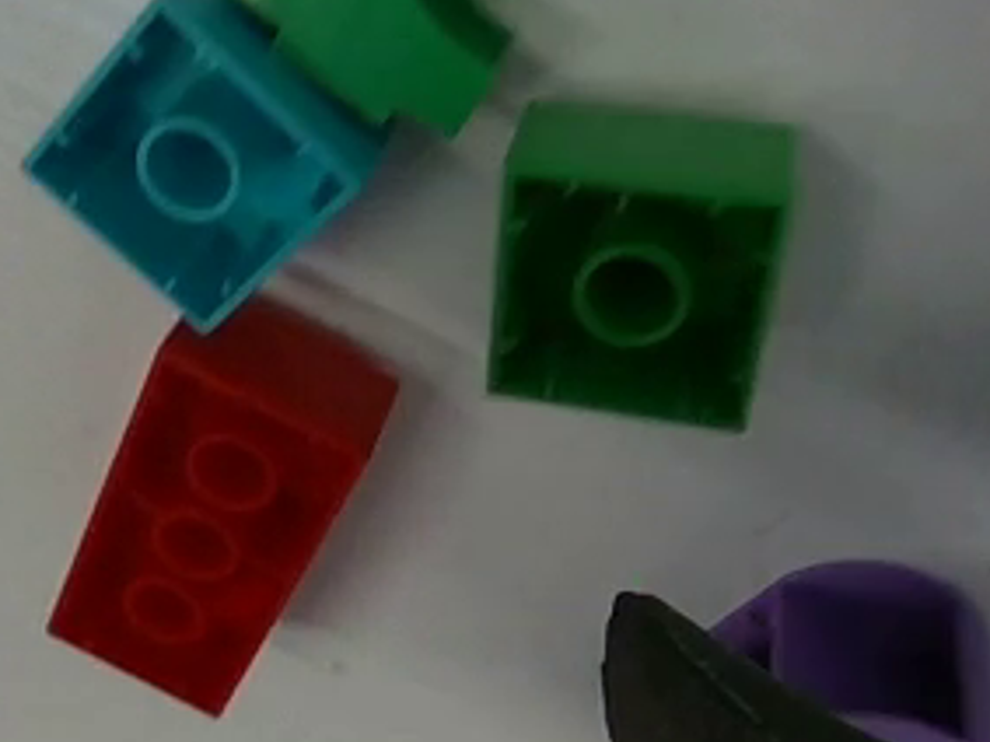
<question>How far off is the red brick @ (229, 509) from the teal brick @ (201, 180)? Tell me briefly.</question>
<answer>Just about 4.9 centimeters.</answer>
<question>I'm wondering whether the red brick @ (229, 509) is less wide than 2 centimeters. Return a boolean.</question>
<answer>False</answer>
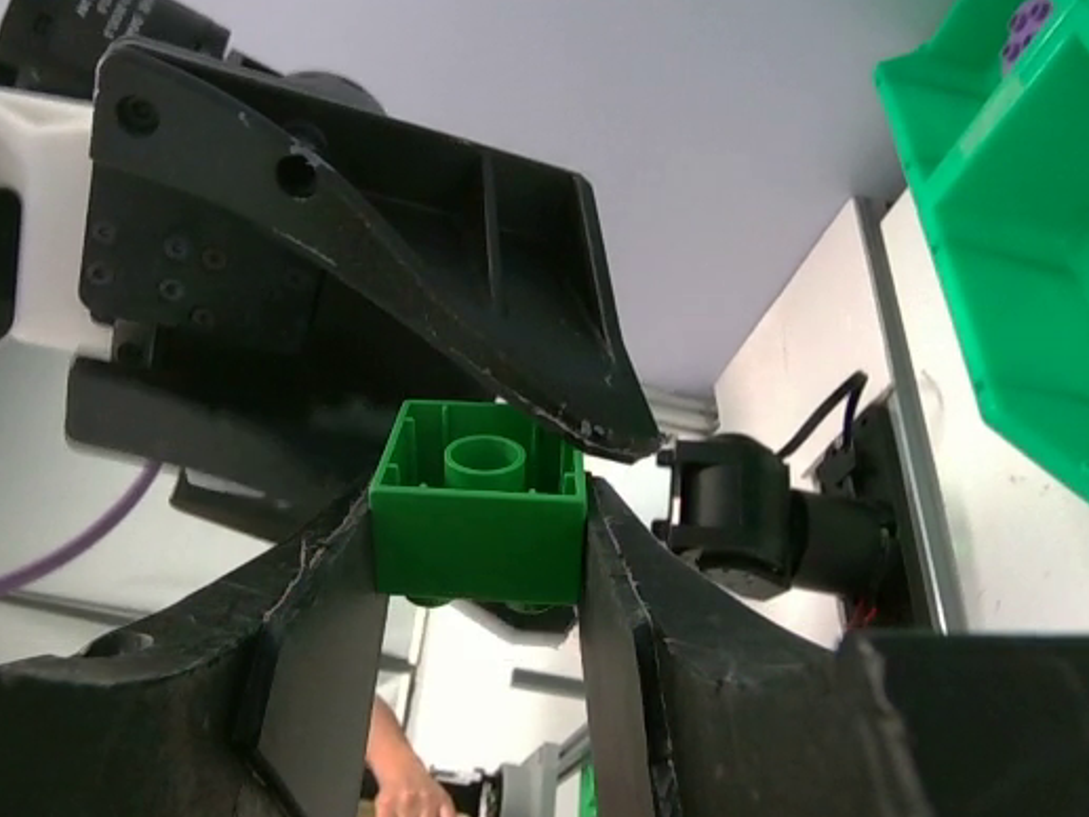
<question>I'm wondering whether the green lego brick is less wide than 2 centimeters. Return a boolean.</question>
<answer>False</answer>
